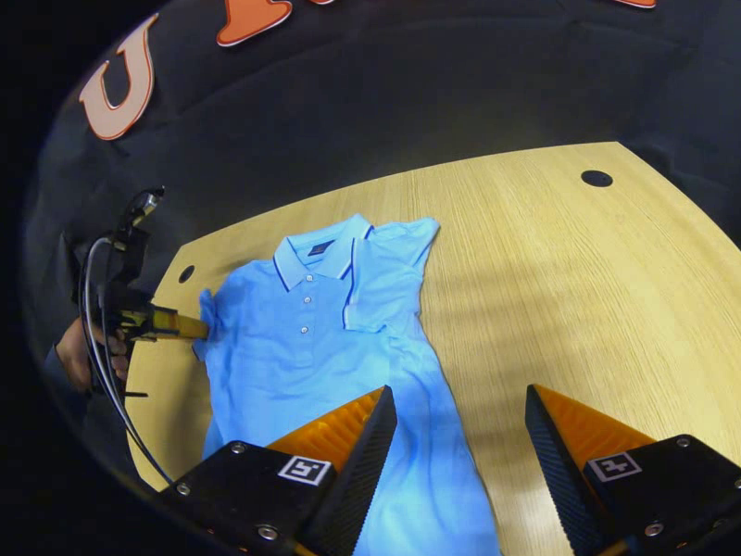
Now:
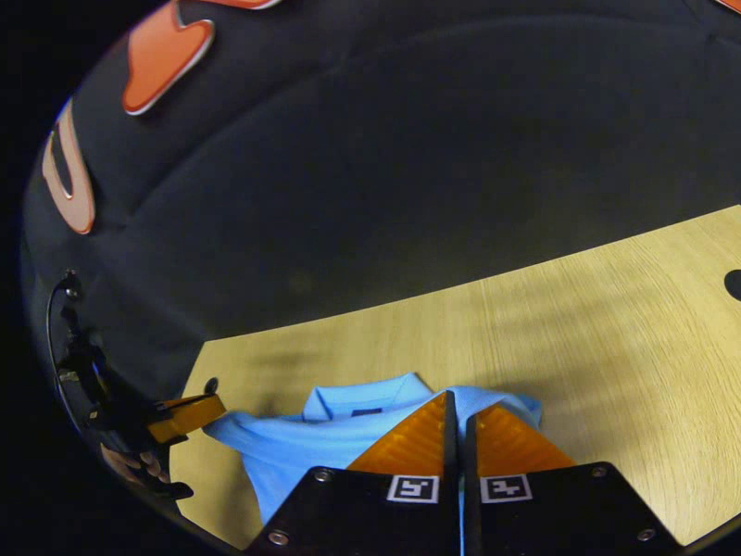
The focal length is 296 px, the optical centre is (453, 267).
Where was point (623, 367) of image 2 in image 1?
[499, 214]
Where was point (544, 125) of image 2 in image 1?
[453, 74]
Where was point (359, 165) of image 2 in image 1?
[351, 88]
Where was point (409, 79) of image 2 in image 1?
[386, 48]
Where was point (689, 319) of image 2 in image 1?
[549, 191]
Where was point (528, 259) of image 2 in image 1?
[444, 159]
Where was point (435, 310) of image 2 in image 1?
[380, 189]
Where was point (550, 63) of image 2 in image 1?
[459, 43]
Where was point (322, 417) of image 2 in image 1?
[293, 253]
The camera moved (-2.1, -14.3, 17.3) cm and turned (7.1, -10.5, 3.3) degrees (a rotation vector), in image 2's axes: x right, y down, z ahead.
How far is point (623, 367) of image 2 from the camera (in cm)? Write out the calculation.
Match in image 1: (499, 214)
Lens distortion: too large to triangulate
Depth by eye ≈ 21.4 cm
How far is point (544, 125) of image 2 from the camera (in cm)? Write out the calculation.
Match in image 1: (453, 74)
Lens distortion: too large to triangulate
Depth by eye ≈ 19.2 cm
